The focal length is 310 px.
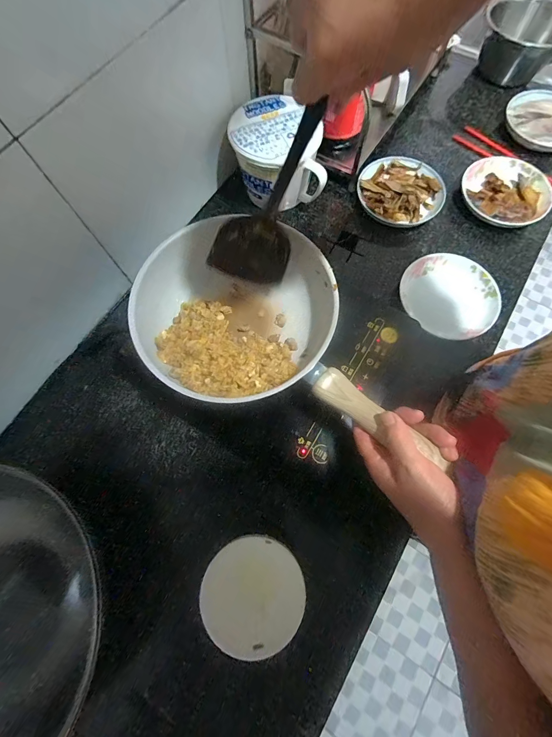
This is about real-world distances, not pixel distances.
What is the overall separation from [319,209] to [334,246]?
0.285 feet

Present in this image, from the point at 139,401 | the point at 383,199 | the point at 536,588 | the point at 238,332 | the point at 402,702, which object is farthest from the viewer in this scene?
the point at 402,702

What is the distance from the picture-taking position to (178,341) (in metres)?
0.414

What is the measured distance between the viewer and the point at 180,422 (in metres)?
0.475

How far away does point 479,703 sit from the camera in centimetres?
23.4

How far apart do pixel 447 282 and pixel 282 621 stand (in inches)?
21.75

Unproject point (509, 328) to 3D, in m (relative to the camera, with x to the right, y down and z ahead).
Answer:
(1.064, -0.183, 1.414)

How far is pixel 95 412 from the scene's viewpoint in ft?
1.567

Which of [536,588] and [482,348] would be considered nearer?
[536,588]

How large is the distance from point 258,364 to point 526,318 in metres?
1.583

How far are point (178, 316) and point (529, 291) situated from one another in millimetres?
1705

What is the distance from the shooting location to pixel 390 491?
279mm

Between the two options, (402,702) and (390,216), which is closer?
(390,216)

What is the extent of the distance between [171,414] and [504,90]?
957mm

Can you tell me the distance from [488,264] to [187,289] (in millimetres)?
517

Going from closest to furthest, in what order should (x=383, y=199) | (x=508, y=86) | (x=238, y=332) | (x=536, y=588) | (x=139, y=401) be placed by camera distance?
(x=536, y=588)
(x=238, y=332)
(x=139, y=401)
(x=383, y=199)
(x=508, y=86)

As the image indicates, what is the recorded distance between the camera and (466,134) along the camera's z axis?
640mm

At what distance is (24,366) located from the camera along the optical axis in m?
0.493

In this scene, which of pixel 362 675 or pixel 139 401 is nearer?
pixel 139 401

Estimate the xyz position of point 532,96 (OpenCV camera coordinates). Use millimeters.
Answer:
(511, -541, 620)

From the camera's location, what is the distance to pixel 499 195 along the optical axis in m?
0.563

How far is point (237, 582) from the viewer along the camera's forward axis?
362 mm

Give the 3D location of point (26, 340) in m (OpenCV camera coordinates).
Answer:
(-0.395, -0.045, 0.492)
